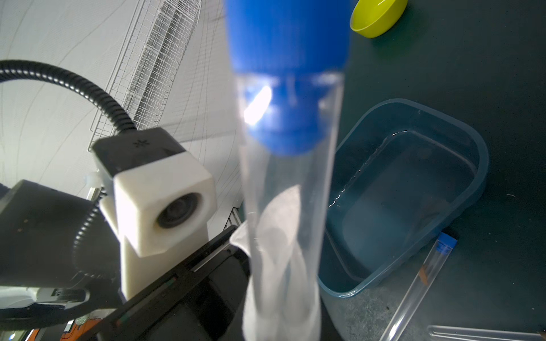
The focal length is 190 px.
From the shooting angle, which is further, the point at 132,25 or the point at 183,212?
the point at 132,25

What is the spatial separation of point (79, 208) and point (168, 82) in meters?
0.497

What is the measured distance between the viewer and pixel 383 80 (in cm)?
36.9

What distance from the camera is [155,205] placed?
0.225 ft

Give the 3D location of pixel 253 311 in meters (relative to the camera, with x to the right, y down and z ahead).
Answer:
(-0.009, 0.051, 0.072)

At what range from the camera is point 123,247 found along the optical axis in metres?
0.083

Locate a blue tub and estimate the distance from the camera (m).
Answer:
(407, 191), 0.271 m

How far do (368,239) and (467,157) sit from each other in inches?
6.21

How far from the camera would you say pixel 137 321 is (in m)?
0.089

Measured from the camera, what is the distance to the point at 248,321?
0.068 m

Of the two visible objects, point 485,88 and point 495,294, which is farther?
point 485,88

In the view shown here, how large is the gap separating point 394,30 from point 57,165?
32.75 inches

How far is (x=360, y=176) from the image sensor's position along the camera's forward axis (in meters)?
0.337

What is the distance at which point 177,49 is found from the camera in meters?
0.509

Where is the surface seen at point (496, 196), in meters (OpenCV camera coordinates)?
(0.233, 0.030, 0.204)

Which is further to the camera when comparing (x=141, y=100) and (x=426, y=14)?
(x=141, y=100)

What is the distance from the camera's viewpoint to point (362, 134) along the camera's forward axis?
30.5 cm

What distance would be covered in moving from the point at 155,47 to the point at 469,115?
25.59 inches
